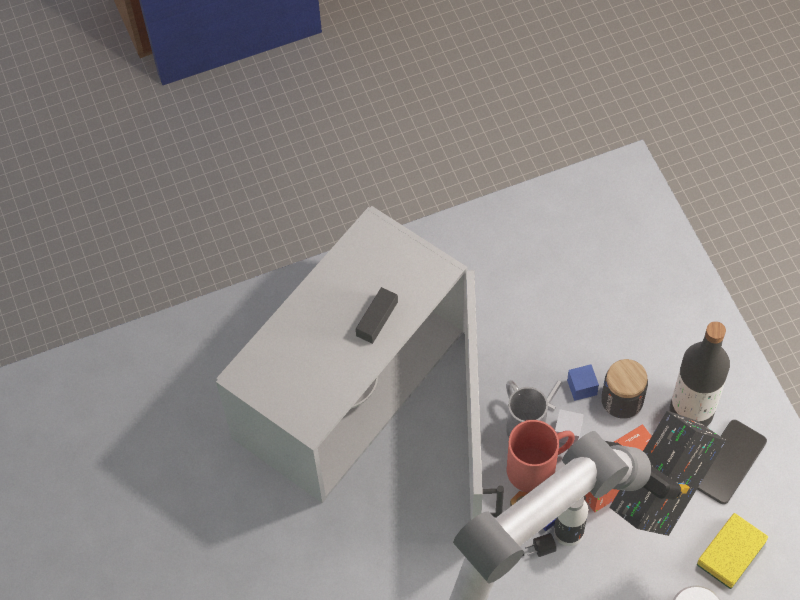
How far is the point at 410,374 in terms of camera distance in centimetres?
295.0

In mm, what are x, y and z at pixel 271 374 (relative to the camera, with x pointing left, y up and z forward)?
(204, -118, 2719)

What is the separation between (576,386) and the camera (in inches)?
114.06

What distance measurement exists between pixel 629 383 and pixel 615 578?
12.62 inches

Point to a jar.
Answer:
[624,388]

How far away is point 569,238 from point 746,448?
500 millimetres

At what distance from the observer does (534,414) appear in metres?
2.912

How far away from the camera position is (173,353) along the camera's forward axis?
299.1 cm

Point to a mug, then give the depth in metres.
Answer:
(534, 453), 2.881 metres

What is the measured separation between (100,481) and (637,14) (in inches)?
74.70

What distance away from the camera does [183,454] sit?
114.19 inches

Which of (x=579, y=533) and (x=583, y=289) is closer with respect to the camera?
(x=579, y=533)

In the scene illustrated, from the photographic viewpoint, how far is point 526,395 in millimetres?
2855

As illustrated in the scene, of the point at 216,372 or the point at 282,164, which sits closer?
the point at 216,372

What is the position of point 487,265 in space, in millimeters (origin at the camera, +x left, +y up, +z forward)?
(-156, 62, 3059)

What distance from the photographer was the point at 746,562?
2758 mm

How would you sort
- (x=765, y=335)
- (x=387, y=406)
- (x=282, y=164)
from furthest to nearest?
(x=282, y=164), (x=765, y=335), (x=387, y=406)

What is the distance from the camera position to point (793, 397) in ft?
11.848

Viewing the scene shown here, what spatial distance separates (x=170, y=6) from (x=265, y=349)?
1319mm
